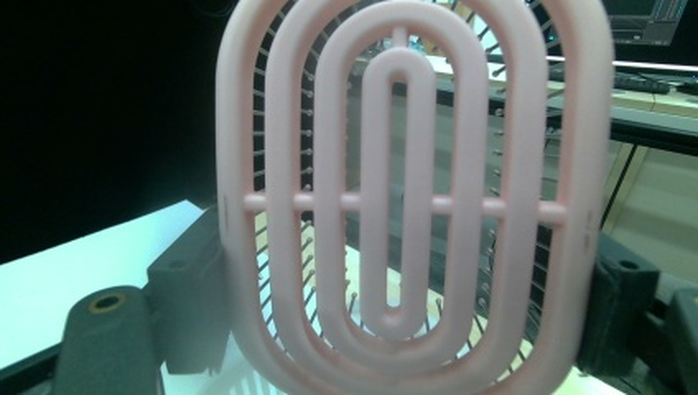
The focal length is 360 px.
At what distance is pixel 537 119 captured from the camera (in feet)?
0.208

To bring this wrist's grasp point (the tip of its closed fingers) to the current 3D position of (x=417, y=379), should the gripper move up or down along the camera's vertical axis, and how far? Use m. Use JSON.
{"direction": "down", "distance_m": 0.030}

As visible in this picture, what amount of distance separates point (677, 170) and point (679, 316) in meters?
1.278

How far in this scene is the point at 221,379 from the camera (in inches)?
10.08

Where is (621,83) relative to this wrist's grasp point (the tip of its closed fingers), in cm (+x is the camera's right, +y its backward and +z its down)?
(88.4, -104.8, -37.9)

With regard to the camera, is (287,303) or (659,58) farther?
(659,58)

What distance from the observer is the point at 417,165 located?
0.217ft

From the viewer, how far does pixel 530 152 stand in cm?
6.4

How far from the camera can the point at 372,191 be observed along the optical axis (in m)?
0.067

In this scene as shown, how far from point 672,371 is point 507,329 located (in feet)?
0.085

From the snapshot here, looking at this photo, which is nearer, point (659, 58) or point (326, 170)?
point (326, 170)

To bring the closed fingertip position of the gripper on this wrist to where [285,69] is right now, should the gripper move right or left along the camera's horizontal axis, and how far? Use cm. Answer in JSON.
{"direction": "left", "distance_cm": 2.1}

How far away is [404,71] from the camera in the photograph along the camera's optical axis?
65 millimetres

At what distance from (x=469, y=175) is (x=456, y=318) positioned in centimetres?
2.9

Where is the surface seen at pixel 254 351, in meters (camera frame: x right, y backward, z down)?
(-0.020, -0.077, 0.033)

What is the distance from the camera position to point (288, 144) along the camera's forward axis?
69 millimetres

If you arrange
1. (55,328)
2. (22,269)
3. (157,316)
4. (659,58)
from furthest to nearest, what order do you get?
(659,58) > (22,269) > (55,328) > (157,316)

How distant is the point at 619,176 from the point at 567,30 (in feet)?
4.259

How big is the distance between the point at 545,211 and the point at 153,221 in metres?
0.469

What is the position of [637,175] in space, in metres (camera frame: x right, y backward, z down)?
(0.863, -1.058, -0.064)

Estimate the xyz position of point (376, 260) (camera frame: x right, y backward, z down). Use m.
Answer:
(0.005, -0.071, 0.013)

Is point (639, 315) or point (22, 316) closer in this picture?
point (639, 315)

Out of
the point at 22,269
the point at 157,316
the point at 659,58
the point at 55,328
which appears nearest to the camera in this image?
the point at 157,316

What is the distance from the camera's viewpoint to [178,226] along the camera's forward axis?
1.426 feet

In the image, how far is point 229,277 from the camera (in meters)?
0.075

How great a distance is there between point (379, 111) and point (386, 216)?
2.0 centimetres

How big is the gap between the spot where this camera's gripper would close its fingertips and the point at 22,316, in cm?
35.6
